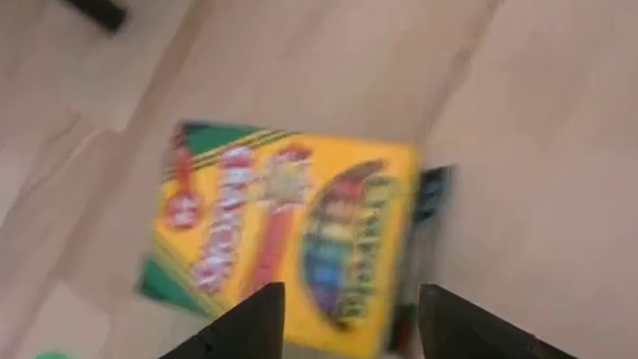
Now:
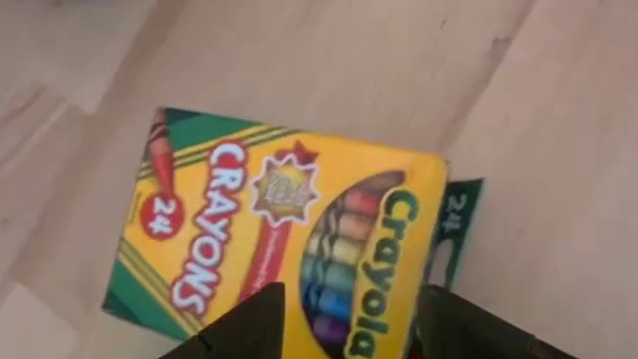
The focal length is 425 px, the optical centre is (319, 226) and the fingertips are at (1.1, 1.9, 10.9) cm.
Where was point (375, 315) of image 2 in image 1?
[364, 282]
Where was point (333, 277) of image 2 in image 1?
[326, 252]
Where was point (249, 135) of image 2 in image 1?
[255, 138]
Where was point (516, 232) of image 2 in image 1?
[489, 213]
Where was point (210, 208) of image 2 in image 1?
[224, 201]
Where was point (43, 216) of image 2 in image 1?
[81, 220]
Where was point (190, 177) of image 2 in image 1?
[206, 177]
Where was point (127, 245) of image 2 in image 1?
[156, 232]
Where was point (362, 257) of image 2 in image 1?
[350, 234]
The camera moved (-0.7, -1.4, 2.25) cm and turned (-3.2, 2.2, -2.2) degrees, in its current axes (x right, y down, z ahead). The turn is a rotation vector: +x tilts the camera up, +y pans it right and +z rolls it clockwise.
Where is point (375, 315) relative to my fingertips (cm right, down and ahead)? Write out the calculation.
In image 1: (364, 282)
Lens distortion: small
With the camera's turn undone = (364, 282) rotated by (3.2, -2.2, 2.2) degrees = (346, 259)
Shift in y = 259 - 315 = -56 px
Pixels from centre = 259 - 226 = 33 px
Depth = (focal length * move down - pixels from centre * move ahead) / shift = (425 * (-1.4) - 33 * 2.25) / (-56) = (-595 - 74.25) / (-56) = -669.25 / (-56) = 12.0 cm
Right of the camera = (x - centre x) * depth / focal length = (375 - 319) * 12.0 / 425 = 1.6 cm
Down from the camera = (y - centre y) * depth / focal length = (315 - 226) * 12.0 / 425 = 2.5 cm
From the fingertips = (right, down, depth) - fingertips = (1.6, 2.5, 12.0) - (1.1, 1.9, 10.9) = (0.5, 0.6, 1.1) cm
Between the fingers? maybe
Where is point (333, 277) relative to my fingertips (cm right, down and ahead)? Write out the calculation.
In image 1: (326, 252)
Lens distortion: small
With the camera's turn undone = (326, 252) rotated by (3.2, -2.2, 2.2) degrees = (309, 228)
Shift in y = 228 - 277 = -49 px
Pixels from centre = 228 - 226 = 2 px
Depth = (focal length * move down - pixels from centre * move ahead) / shift = (425 * (-1.4) - 2 * 2.25) / (-49) = (-595 - 4.5) / (-49) = -599.5 / (-49) = 12.2 cm
Right of the camera = (x - centre x) * depth / focal length = (333 - 319) * 12.2 / 425 = 0.4 cm
Down from the camera = (y - centre y) * depth / focal length = (277 - 226) * 12.2 / 425 = 1.5 cm
From the fingertips = (right, down, depth) - fingertips = (0.4, 1.5, 12.2) - (1.1, 1.9, 10.9) = (-0.7, -0.4, 1.3) cm
Between the fingers? maybe
